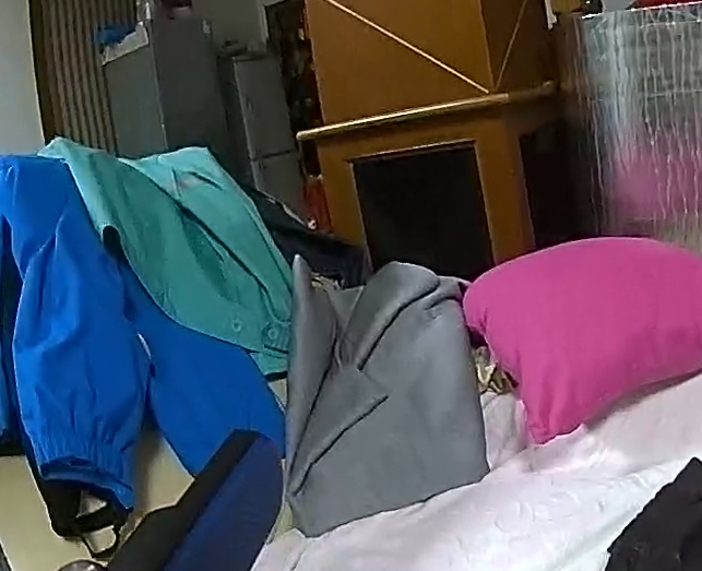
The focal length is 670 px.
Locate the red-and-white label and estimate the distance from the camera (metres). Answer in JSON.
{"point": null, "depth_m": null}
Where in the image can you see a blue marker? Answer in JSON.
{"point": null}
